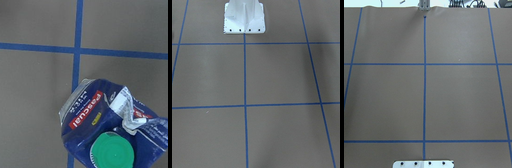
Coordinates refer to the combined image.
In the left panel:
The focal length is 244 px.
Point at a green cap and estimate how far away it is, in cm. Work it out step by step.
Pixel: (112, 154)
Edge pixels: (93, 143), (132, 166)
Apparent size = √((132 − 93)² + (166 − 143)²) = 45 px
Physical size ≈ 3.4 cm
Depth = focal length × physical size ÷ apparent size = 244 × 3.4 ÷ 45 = 18.4 cm
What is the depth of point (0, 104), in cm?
38.1
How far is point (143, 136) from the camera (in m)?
0.192
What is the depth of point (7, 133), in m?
0.378
